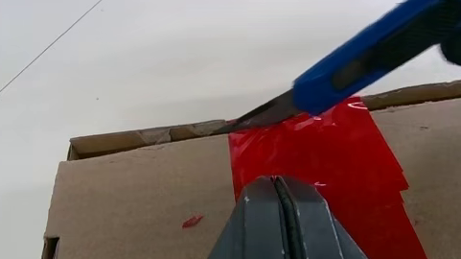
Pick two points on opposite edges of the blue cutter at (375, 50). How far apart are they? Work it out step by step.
Real span ≈ 1.4 cm
Edges: (362, 31), (390, 71)
Span in the image = √((390 - 362)² + (71 - 31)²) = 49 px
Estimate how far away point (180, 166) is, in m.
0.118
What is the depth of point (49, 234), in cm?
10.3
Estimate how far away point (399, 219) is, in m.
0.101
